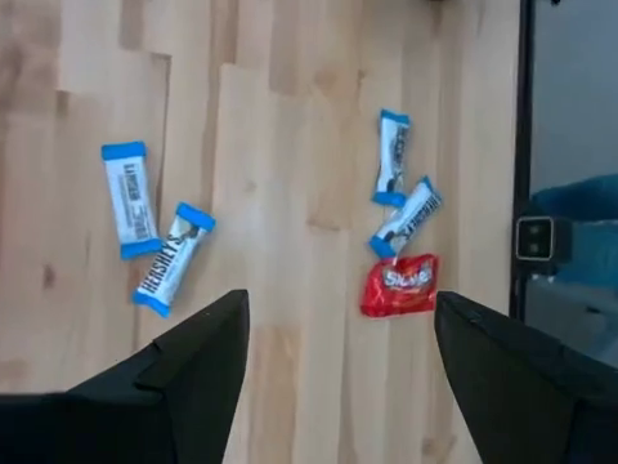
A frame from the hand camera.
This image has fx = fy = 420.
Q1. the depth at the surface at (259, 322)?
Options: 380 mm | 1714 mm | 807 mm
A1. 380 mm

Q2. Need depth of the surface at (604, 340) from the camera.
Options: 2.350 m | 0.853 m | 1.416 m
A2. 1.416 m

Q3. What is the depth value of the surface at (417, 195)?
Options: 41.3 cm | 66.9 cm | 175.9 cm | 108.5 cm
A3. 41.3 cm

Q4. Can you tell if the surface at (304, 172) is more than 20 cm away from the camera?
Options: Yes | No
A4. Yes

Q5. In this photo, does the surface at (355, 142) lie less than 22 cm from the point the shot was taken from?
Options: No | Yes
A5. No

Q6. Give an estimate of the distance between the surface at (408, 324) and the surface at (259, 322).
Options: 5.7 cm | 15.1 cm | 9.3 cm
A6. 15.1 cm

